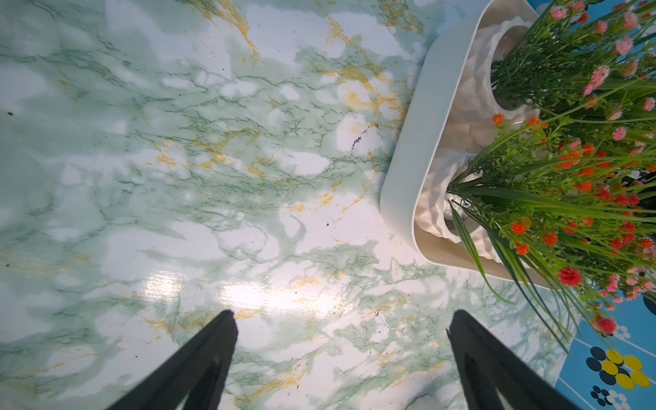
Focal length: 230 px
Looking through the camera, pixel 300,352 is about 11.0 inches away.
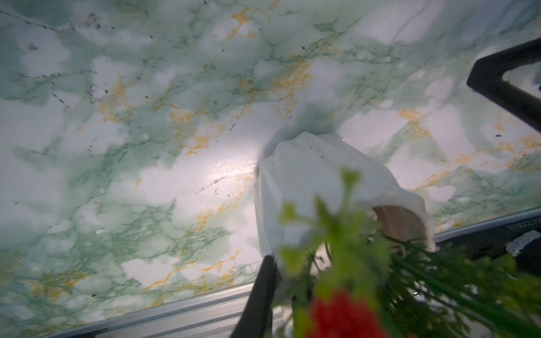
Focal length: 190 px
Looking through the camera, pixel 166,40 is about 4.6 inches away.
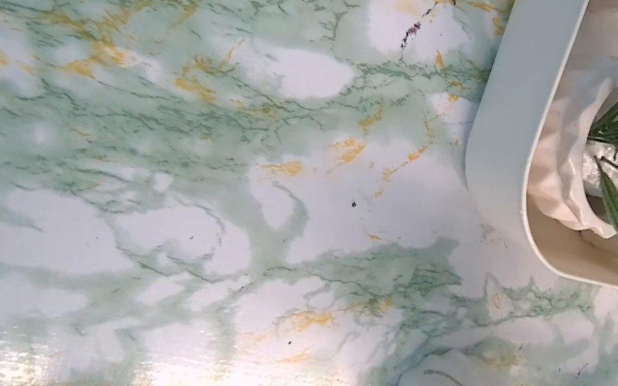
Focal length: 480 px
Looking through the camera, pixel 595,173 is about 8.6 inches away.
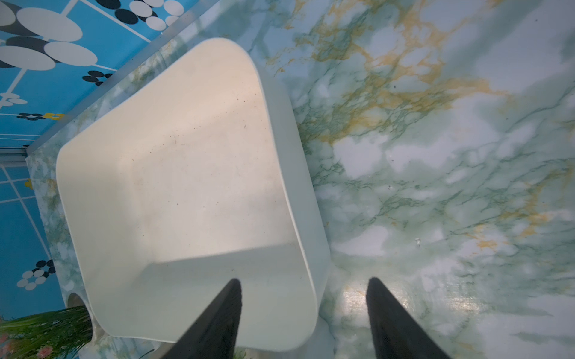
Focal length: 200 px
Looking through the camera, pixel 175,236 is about 12.2 inches away.
